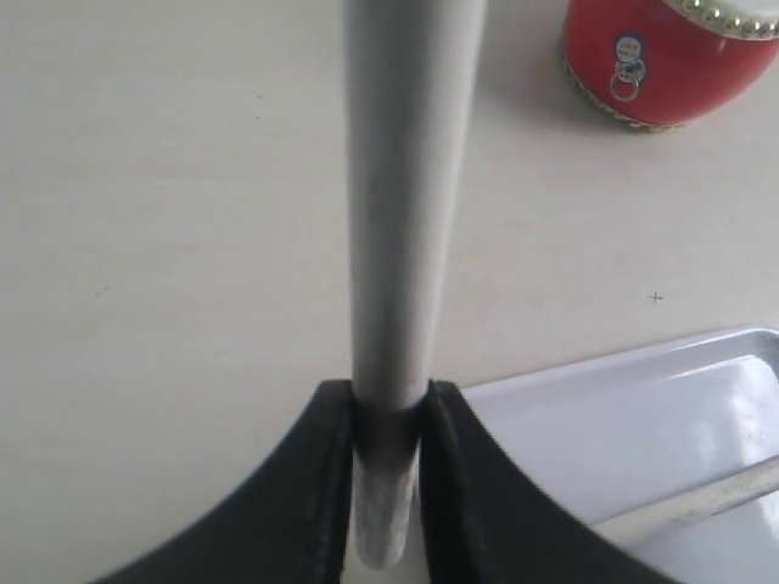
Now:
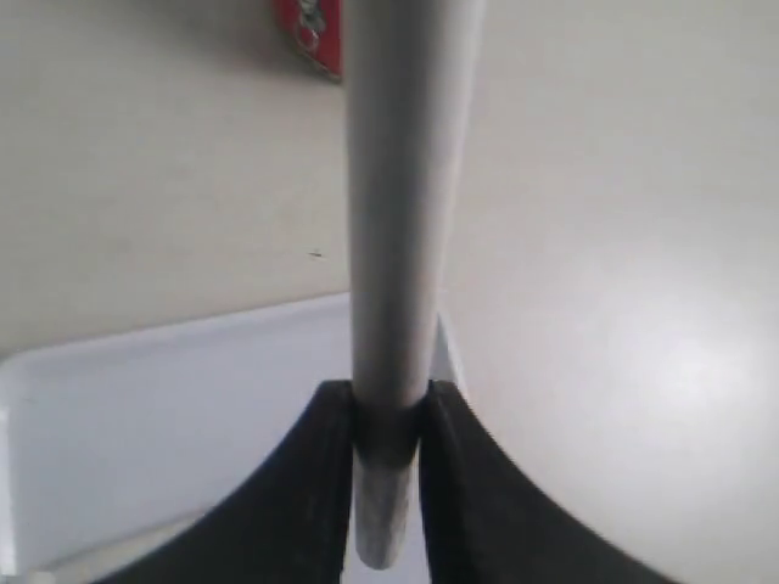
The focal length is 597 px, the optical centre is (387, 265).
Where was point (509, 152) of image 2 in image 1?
out of view
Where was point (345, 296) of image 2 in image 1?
[694, 338]
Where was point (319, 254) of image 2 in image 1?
[660, 297]
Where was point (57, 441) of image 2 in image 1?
hidden
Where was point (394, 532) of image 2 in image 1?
moved
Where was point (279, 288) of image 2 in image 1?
[629, 332]
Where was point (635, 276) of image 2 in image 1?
out of view
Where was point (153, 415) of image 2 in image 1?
[545, 458]
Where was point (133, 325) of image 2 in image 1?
[510, 369]
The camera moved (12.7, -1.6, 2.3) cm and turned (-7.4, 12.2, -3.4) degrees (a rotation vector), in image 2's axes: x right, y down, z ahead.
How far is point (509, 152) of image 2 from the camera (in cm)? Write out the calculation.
In image 1: out of view, so can't triangulate
Estimated depth ~ 46.7 cm
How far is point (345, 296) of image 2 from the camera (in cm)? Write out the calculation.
In image 1: (694, 338)
Lens distortion: small
With the camera's turn undone = (694, 338) rotated by (7.4, -12.2, 3.4) degrees = (543, 271)
Disparity in x = 543 - 345 = 198 px
Pixels from centre = 543 - 387 = 156 px
Depth = (focal length * move right - pixels from centre * move ahead) / disparity = (597 * 12.7 - 156 * 2.3) / 198 = (7581.9 - 358.8) / 198 = 7223.1 / 198 = 36.5 cm
